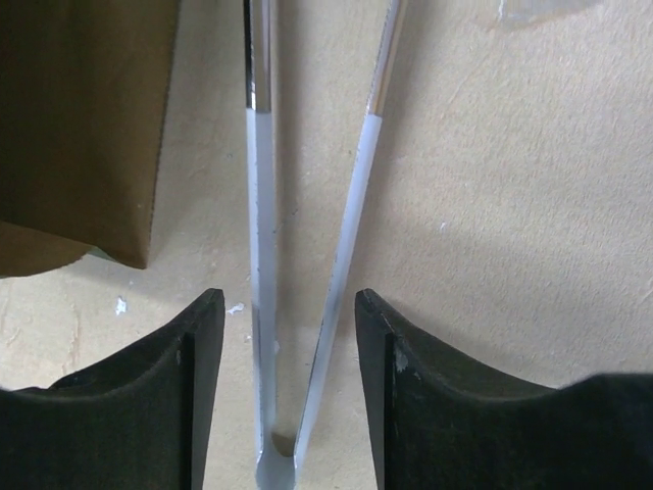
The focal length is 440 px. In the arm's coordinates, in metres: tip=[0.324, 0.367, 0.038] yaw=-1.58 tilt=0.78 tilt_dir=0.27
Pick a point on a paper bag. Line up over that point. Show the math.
Paper bag: at (11, 87)
Going straight down, the gripper lands at: (307, 282)
Offset right in the image ≈ -0.122 m
Offset up in the image ≈ 0.077 m
Image right, in the arm's axes = (cos(yaw), sin(yaw)) = (cos(-1.58), sin(-1.58)) = (-0.009, -1.000)
Image up, in the arm's axes = (-sin(yaw), cos(yaw)) = (1.000, -0.009)
Move = offset right × image right + offset up × image up = -0.122 × (-0.009, -1.000) + 0.077 × (1.000, -0.009) = (0.078, 0.121) m
Goal = tip + move = (0.324, 0.367) + (0.078, 0.121) = (0.402, 0.488) m
Length of the move = √(0.078² + 0.121²) = 0.144 m
Lined up before the move (within 0.02 m)? 0.144 ≥ 0.02, so no
